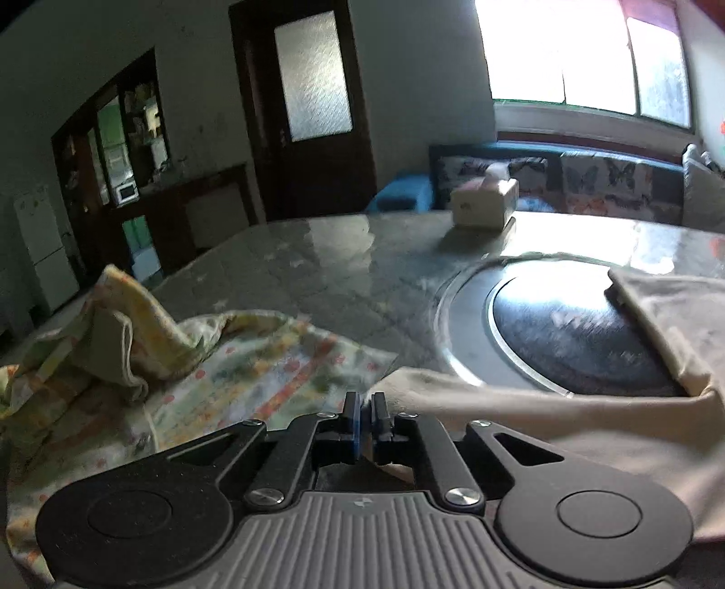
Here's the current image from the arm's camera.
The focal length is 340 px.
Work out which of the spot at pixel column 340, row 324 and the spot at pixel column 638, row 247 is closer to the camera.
The spot at pixel column 340, row 324.
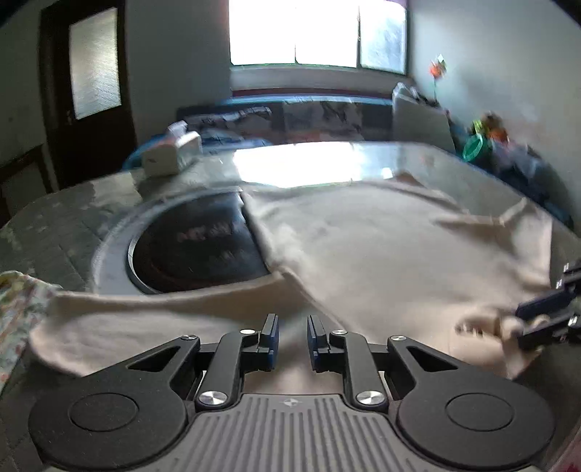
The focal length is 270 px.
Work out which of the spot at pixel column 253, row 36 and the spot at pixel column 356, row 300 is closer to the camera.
The spot at pixel column 356, row 300.
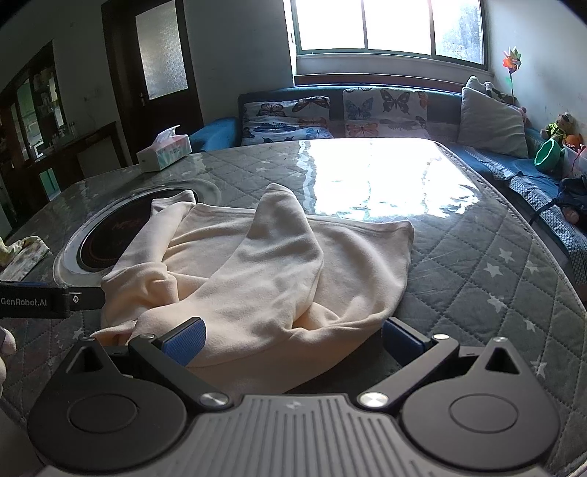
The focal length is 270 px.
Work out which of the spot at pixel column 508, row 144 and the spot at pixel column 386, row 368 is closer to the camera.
The spot at pixel column 386, row 368.
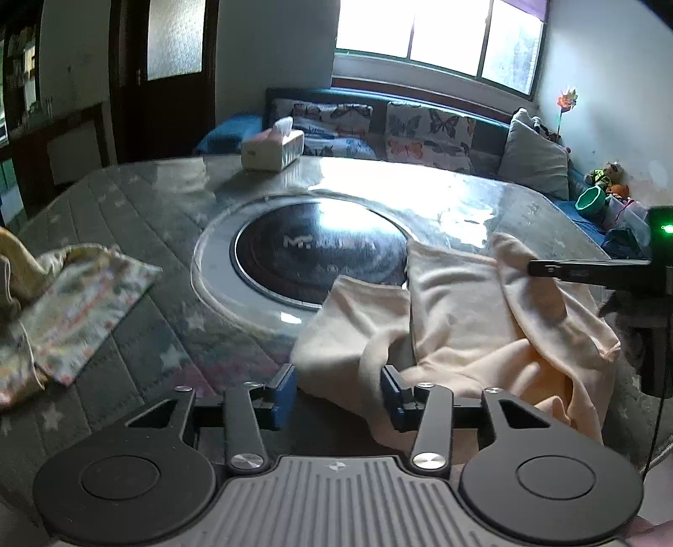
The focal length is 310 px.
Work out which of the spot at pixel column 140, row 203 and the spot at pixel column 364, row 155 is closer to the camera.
The spot at pixel column 140, row 203.
